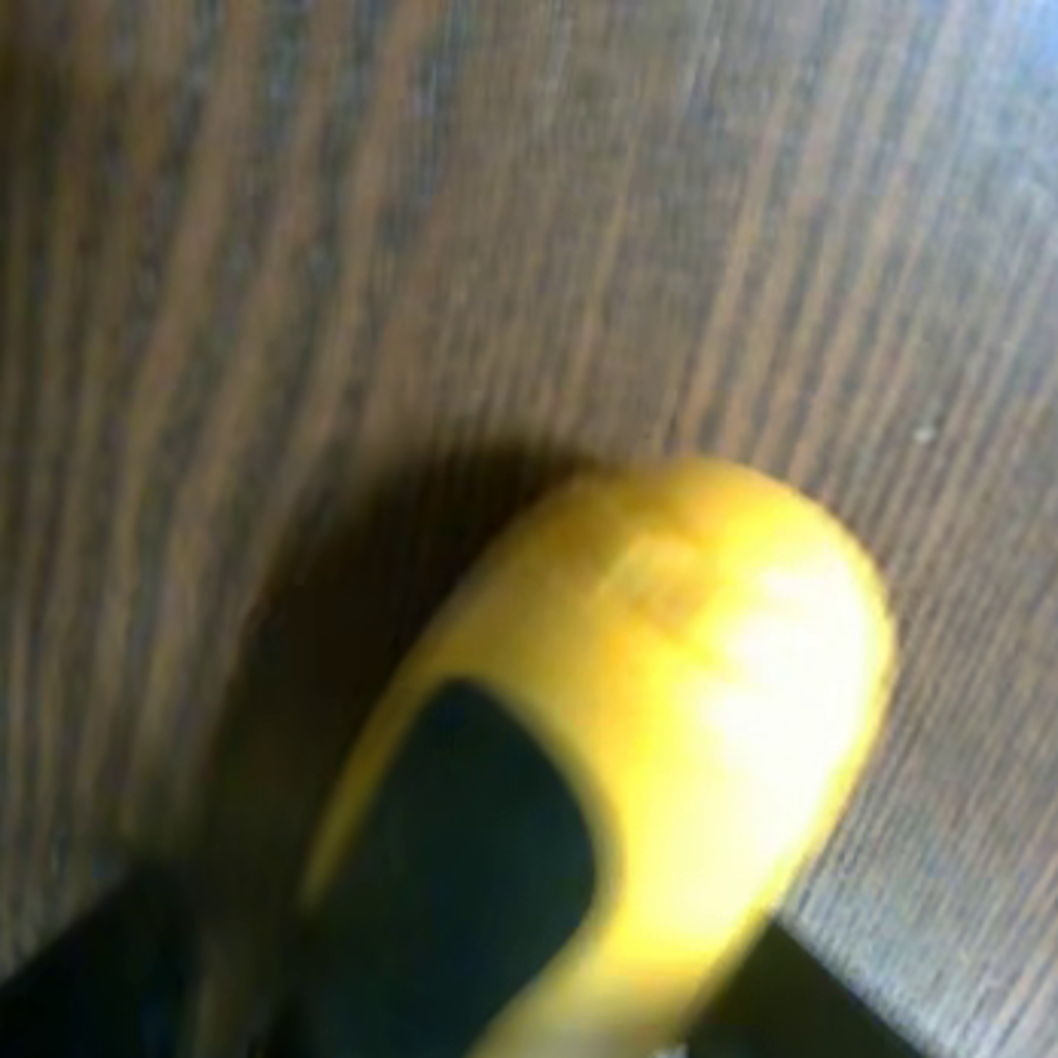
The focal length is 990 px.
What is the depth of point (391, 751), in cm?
7.5
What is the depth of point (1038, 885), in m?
0.09
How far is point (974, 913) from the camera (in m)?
0.10
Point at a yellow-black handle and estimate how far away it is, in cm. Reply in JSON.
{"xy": [611, 748], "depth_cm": 6.4}
